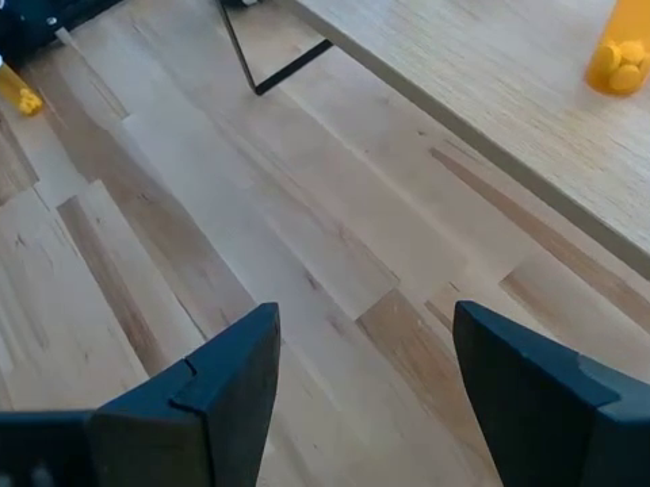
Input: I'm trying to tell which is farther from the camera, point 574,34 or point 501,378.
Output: Point 574,34.
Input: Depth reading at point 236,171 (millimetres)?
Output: Around 369 millimeters.
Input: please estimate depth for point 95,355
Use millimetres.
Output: Around 315 millimeters.
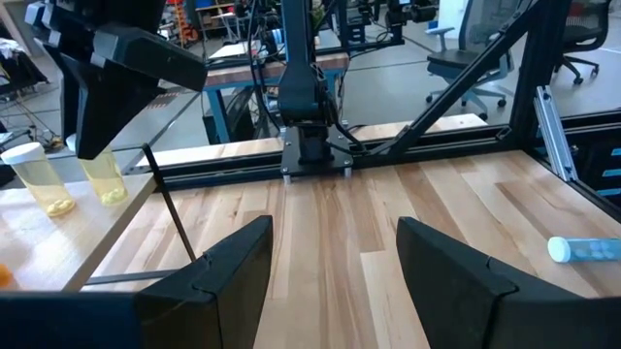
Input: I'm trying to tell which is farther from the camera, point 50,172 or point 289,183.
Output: Point 289,183.
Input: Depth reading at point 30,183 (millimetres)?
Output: Around 262 millimeters.
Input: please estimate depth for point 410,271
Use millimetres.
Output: Around 95 millimeters.
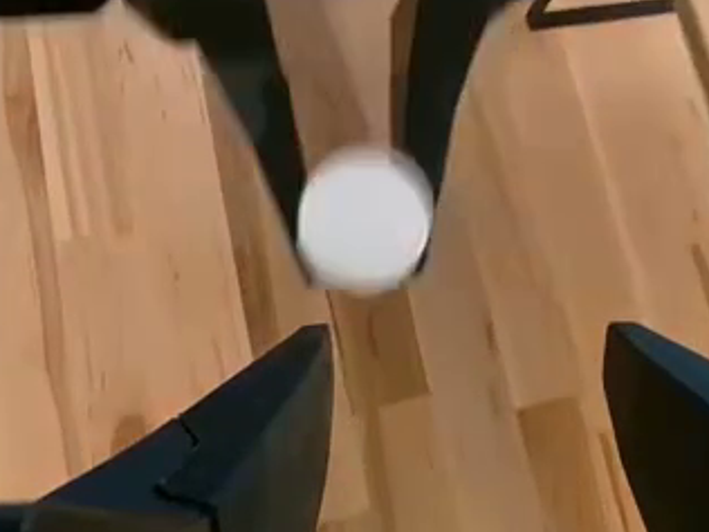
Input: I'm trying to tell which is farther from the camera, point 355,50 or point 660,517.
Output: Point 355,50.
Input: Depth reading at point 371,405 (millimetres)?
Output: Around 387 millimeters.
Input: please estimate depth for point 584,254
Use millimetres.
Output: Around 417 millimeters.
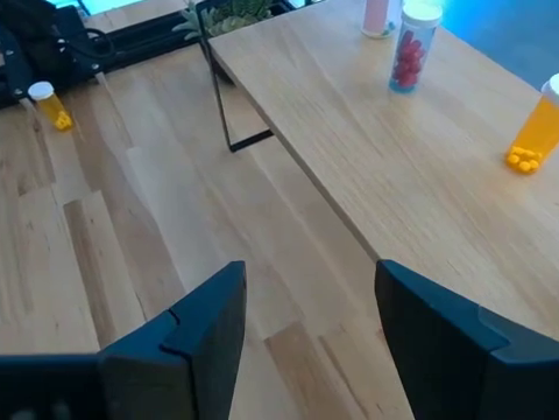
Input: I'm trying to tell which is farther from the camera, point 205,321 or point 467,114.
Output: Point 467,114.
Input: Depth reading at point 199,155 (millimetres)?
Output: Around 470 millimeters.
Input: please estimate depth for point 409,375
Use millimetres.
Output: Around 86 millimeters.
